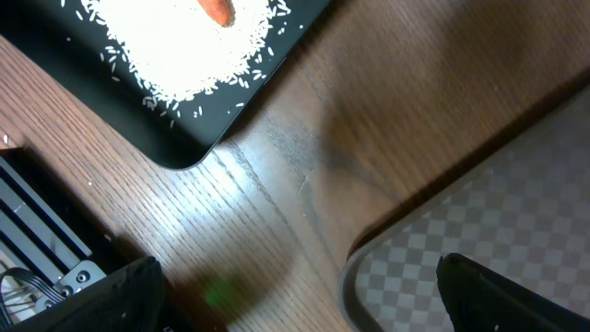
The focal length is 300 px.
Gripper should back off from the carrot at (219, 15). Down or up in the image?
Down
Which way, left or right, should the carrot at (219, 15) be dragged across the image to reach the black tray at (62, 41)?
Left
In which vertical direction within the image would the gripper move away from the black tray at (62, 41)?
Down
